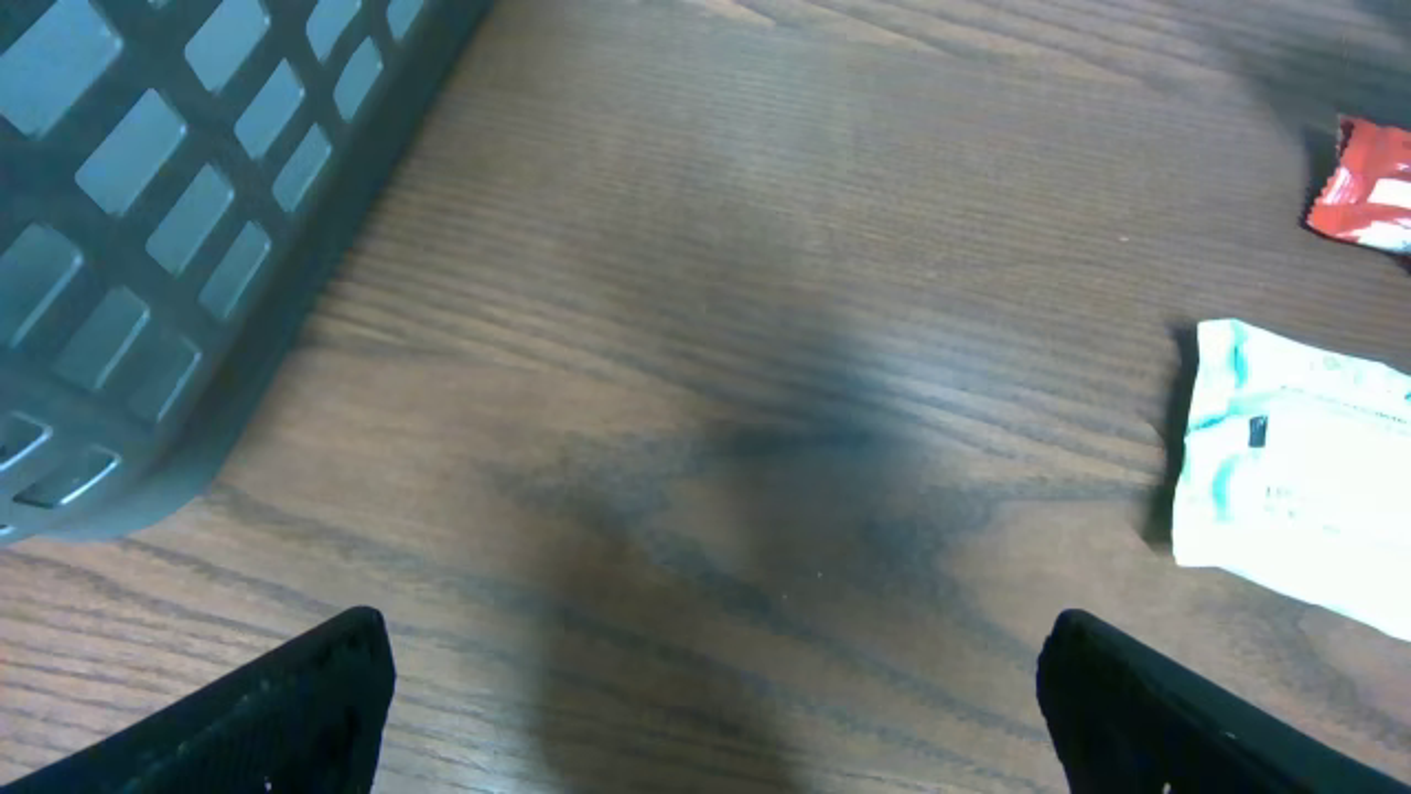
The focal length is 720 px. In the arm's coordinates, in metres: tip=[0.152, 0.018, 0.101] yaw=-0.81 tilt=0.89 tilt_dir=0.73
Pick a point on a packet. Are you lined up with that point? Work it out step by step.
Packet: at (1290, 514)
Going straight down, the gripper lands at: (688, 694)
Offset right in the picture ≈ 0.175 m
Offset up in the picture ≈ 0.049 m
Picture right, in the arm's axes = (cos(yaw), sin(yaw)) = (cos(-0.81), sin(-0.81)) = (0.689, -0.724)
Picture up, in the arm's axes = (-sin(yaw), cos(yaw)) = (0.724, 0.689)
Move = offset right * picture right + offset up * picture up = 0.175 * (0.689, -0.724) + 0.049 * (0.724, 0.689) = (0.156, -0.093) m
Goal = tip + move = (0.152, 0.018) + (0.156, -0.093) = (0.308, -0.075) m
Length of the move = sqrt(0.156^2 + (-0.093)^2) = 0.182 m
Lined up (within 0.02 m)? 0.182 >= 0.02, so no
